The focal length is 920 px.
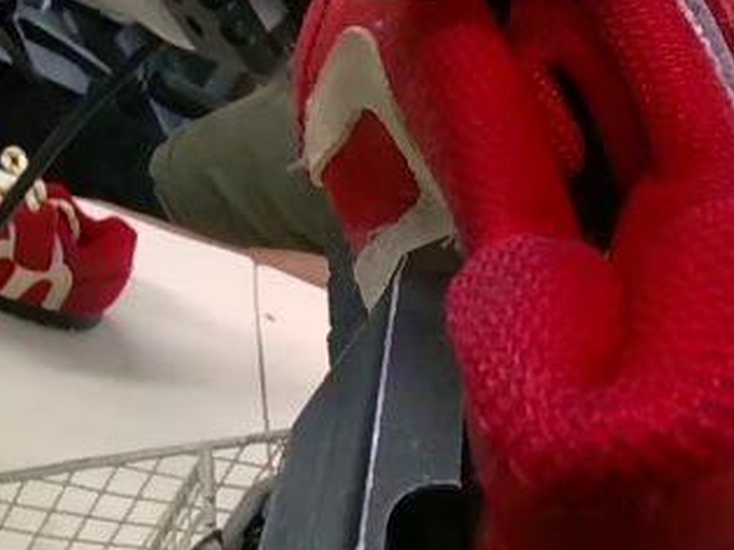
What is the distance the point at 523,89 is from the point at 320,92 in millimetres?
42

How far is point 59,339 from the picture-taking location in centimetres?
55.8

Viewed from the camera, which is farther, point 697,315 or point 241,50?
point 241,50

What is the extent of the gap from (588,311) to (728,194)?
1.4 cm

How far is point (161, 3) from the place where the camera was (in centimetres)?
24.4

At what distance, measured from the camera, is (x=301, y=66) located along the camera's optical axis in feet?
0.39

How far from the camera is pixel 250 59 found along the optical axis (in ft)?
0.73

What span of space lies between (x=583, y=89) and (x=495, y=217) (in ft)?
0.04

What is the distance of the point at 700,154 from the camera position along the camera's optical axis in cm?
6.4

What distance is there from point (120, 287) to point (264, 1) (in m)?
0.39

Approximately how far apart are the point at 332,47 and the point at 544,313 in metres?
0.05

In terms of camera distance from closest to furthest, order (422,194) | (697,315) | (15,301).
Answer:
(697,315)
(422,194)
(15,301)

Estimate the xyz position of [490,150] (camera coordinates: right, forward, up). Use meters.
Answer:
(0.009, 0.069, 0.010)

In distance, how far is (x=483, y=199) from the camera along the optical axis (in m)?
0.07

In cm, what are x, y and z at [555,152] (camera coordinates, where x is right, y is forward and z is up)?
(1.5, 7.1, 1.0)

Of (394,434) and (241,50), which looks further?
(241,50)

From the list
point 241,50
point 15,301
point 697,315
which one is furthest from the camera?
point 15,301

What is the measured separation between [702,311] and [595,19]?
0.090 feet

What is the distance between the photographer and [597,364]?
2.31 inches

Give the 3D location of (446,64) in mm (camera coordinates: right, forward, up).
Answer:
(6, 73, 17)

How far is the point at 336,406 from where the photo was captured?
7.1cm

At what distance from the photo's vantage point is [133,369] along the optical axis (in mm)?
569

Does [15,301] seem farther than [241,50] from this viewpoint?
Yes
